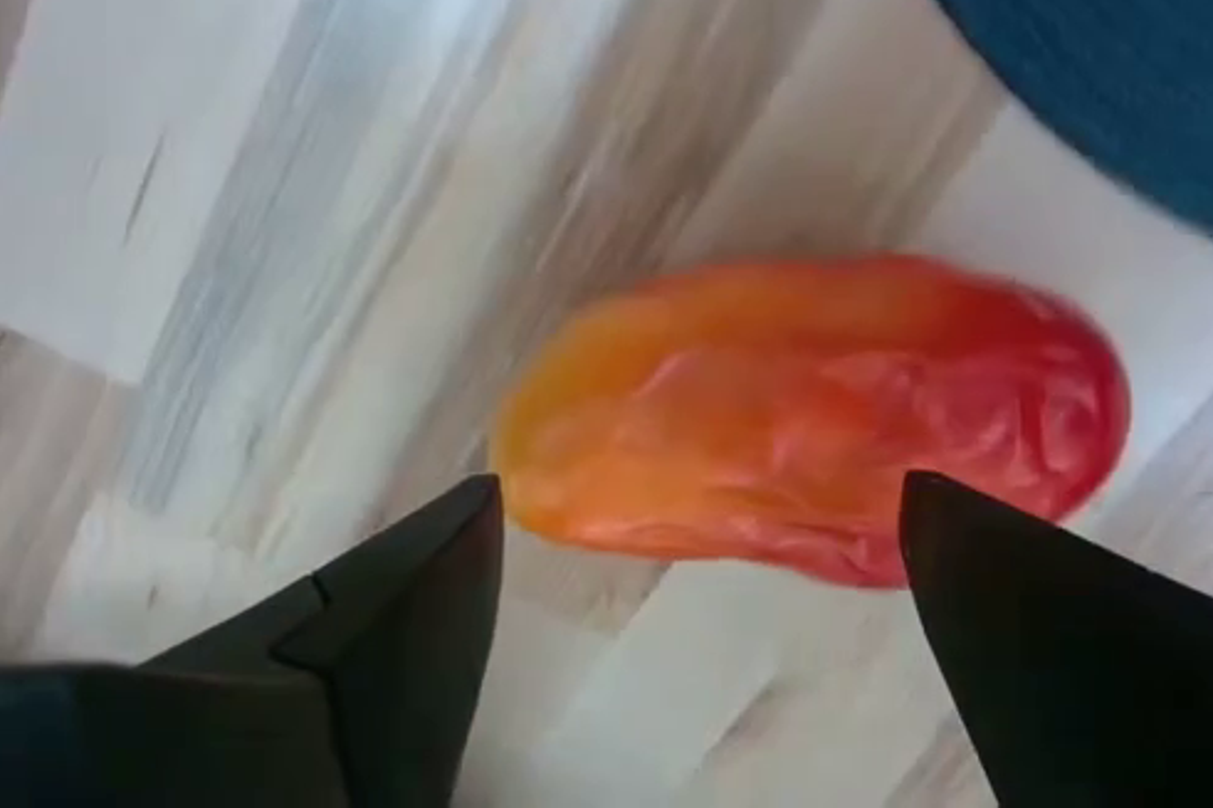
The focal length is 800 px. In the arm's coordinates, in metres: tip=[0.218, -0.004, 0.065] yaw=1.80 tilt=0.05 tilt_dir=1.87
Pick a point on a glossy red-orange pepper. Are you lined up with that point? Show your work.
Glossy red-orange pepper: at (727, 411)
Spot straight below the gripper: (672, 400)
Offset right in the image ≈ 0.010 m
Offset up in the image ≈ -0.002 m
Image right, in the arm's axes = (cos(yaw), sin(yaw)) = (cos(1.80), sin(1.80)) = (-0.227, 0.974)
Image up, in the arm's axes = (-sin(yaw), cos(yaw)) = (-0.974, -0.227)
Move = offset right · image right + offset up · image up = 0.010 · (-0.227, 0.974) + (-0.002) · (-0.974, -0.227) = (0.000, 0.010) m
Target = tip + move = (0.218, -0.004) + (0.000, 0.010) = (0.218, 0.006) m
Distance to move = √(0.000² + 0.010²) = 0.010 m
Lined up (within 0.02 m)? 0.010 < 0.02, so yes
